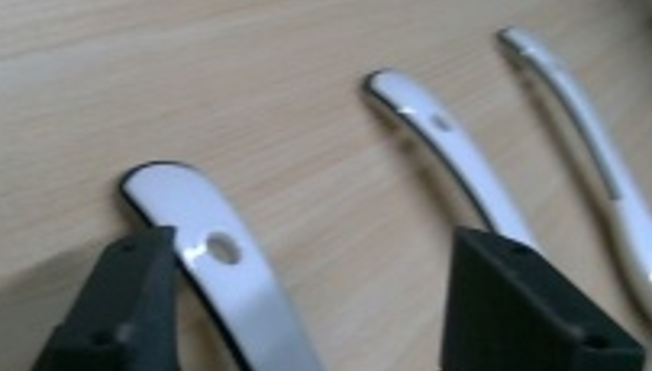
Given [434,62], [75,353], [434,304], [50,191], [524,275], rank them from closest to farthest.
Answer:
[75,353], [524,275], [50,191], [434,304], [434,62]

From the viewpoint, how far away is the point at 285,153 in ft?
0.48

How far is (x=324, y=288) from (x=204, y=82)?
47 mm

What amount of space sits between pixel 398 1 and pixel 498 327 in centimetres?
14.4

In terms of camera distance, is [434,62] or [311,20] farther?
[434,62]

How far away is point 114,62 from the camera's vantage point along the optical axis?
0.12 m

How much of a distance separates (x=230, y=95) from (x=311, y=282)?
41 mm

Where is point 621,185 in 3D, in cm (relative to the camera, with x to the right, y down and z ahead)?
(9.6, 0.0, 24.0)

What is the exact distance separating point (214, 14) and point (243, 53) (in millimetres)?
10

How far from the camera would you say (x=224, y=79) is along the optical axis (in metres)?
0.14

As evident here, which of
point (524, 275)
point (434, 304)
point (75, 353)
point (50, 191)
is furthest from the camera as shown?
point (434, 304)

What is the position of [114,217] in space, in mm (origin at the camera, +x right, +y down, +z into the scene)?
(-34, 5, 111)

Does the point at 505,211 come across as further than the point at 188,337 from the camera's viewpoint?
Yes

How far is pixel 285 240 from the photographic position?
13.6cm

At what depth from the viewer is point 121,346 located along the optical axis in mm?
64

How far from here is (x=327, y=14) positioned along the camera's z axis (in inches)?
7.17

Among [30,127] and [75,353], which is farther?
[30,127]

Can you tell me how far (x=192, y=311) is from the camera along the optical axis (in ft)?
0.36

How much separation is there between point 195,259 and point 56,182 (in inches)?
0.98

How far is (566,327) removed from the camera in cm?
7.3

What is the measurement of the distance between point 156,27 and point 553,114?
16.5cm

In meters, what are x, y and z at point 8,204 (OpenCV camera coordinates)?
(-0.047, 0.003, 0.099)

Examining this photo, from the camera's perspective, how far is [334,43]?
17.9 cm
